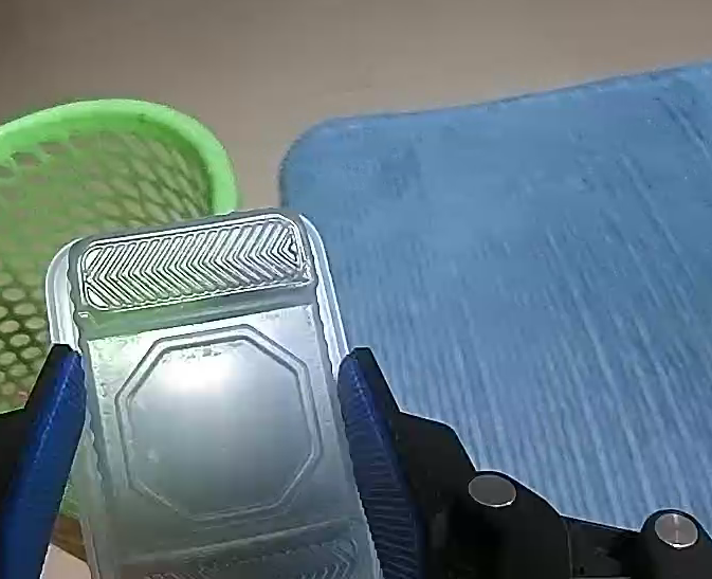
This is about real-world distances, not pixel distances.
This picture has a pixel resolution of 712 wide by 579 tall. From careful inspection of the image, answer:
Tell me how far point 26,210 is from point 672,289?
1.409ft

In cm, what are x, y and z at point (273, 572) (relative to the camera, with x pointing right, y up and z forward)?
(-1.3, -5.4, 11.7)

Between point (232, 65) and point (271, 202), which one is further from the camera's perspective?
point (232, 65)

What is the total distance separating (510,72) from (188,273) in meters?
1.53

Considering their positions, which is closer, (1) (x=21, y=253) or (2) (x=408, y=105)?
(1) (x=21, y=253)

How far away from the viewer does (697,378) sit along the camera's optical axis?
21.0 cm

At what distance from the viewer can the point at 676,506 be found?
0.18 m

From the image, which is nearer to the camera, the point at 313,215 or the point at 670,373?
the point at 670,373

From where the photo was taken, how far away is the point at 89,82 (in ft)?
5.54

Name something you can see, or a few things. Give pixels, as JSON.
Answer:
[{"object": "clear plastic tray", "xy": [217, 426]}]

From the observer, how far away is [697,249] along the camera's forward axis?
0.24 m

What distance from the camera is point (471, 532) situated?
0.08m

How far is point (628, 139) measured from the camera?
0.937 feet

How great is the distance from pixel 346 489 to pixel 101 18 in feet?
7.32

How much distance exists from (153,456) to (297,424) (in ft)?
0.09

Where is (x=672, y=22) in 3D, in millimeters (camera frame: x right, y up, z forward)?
(925, 685, 1570)

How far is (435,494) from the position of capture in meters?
0.09

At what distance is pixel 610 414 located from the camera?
0.21 m
